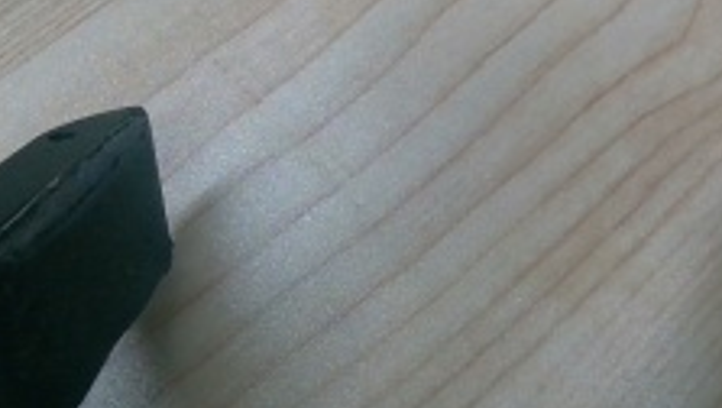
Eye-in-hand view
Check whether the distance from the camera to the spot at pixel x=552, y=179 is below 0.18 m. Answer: Yep
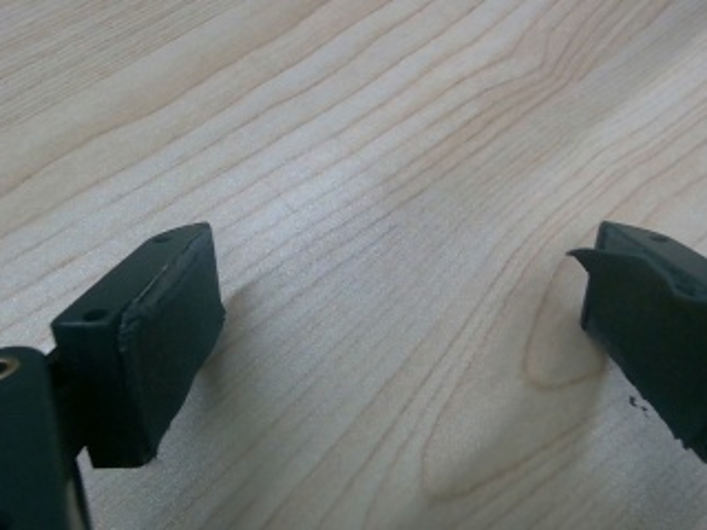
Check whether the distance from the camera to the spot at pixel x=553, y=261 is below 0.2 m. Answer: Yep
